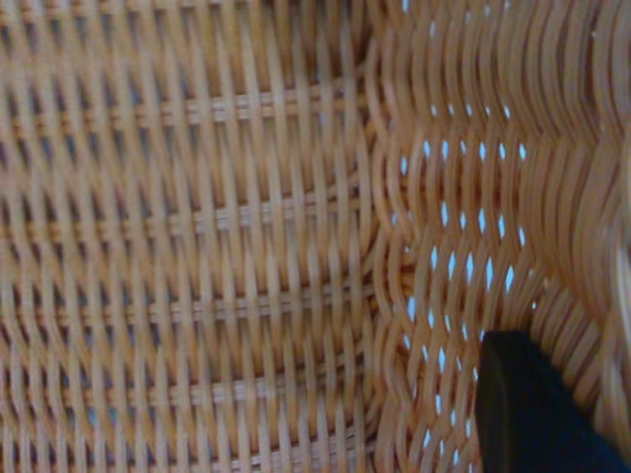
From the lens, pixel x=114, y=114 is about sixteen centimetres away.
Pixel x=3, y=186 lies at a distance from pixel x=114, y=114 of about four centimetres.
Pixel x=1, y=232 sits seventeen centimetres from the camera.
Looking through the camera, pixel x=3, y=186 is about sixteen centimetres away.
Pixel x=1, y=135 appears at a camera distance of sixteen centimetres.
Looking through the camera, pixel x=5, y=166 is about sixteen centimetres away.
